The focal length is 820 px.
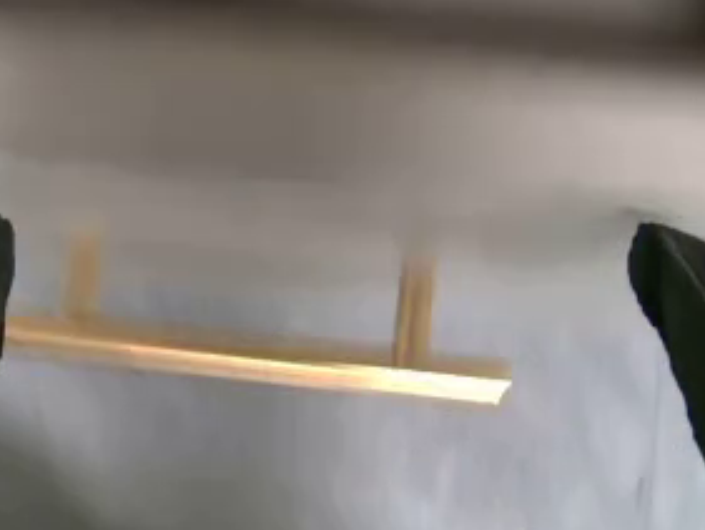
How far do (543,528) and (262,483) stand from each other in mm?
230

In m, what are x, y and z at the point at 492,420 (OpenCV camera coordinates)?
(0.114, 0.129, 0.691)

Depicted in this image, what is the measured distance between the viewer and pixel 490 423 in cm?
69.0

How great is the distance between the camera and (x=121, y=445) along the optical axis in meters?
0.66

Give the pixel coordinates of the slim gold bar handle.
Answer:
(259, 362)

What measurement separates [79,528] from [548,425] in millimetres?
394

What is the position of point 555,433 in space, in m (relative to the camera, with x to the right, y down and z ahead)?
(0.165, 0.139, 0.695)

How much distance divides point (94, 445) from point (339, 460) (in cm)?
20.3

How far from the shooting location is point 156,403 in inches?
26.36

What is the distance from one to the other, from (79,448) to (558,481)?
1.289ft

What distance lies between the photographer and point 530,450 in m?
0.69

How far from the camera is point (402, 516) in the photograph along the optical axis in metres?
0.67

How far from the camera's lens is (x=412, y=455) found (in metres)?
0.68

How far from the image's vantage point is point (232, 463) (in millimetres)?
667

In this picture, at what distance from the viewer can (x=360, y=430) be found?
682mm
